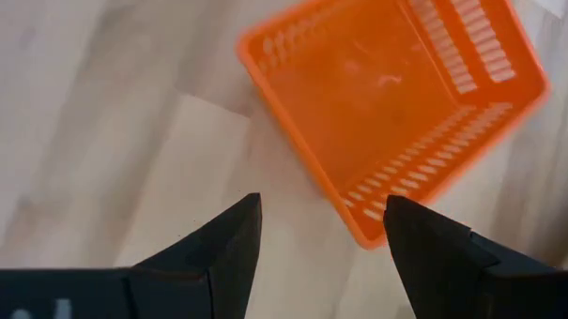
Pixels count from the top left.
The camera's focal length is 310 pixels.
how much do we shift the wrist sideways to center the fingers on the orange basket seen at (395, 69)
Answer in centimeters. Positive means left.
-5.7

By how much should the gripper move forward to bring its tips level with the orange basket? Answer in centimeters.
12.5

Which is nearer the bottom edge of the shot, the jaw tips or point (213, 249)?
point (213, 249)

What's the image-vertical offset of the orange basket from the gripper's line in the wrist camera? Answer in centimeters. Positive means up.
3.4

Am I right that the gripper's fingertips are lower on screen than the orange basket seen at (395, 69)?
yes

